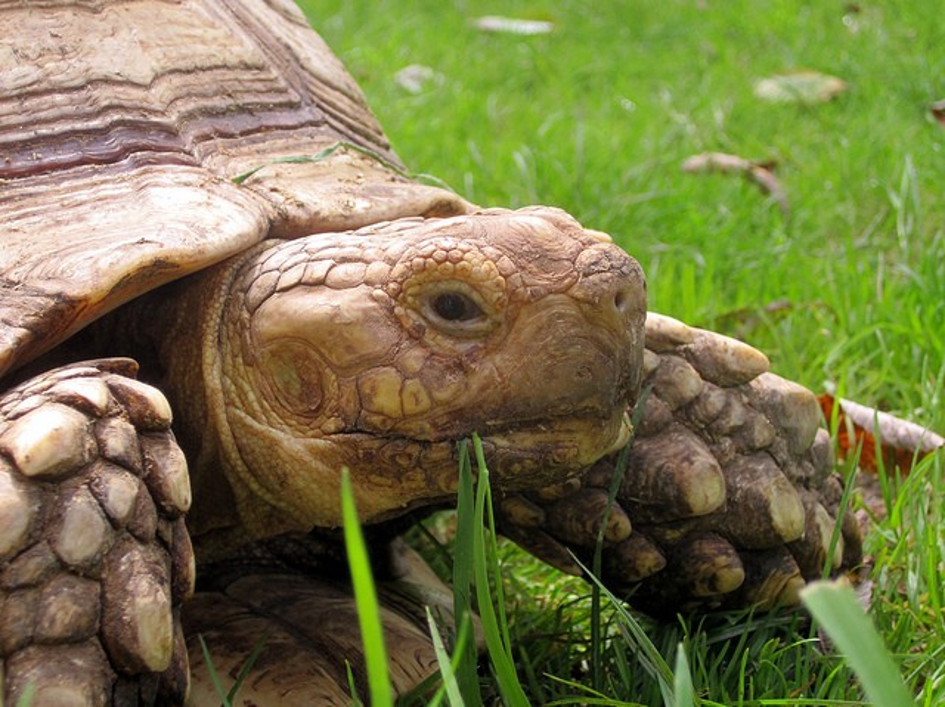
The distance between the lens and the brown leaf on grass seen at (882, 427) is 0.572 meters.
